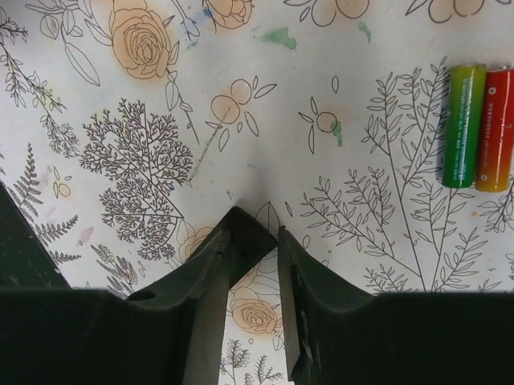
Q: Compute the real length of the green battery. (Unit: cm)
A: 4.2 cm.
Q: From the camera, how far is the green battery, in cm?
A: 10.7 cm.
